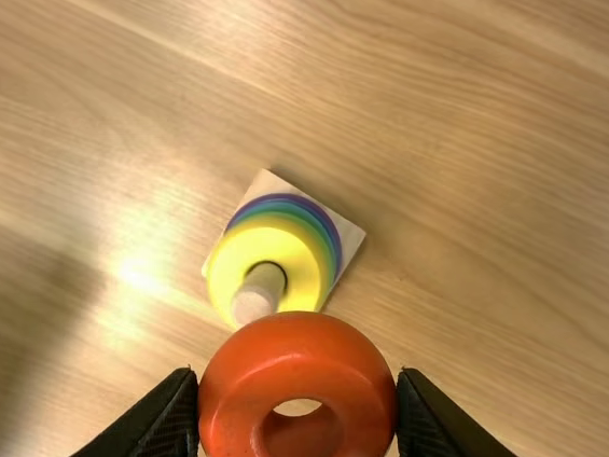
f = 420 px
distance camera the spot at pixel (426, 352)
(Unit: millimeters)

The camera is 306mm from the spot at pixel (426, 352).

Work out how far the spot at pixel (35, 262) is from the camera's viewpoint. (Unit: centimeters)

About 30.2cm from the camera.

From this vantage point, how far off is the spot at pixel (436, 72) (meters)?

Maybe 0.295m.

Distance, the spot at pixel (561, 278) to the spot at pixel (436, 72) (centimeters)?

Approximately 17.3cm.

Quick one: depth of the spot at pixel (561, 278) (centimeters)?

The camera is 30.3cm from the spot at pixel (561, 278).

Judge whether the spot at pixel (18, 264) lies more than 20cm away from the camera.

yes

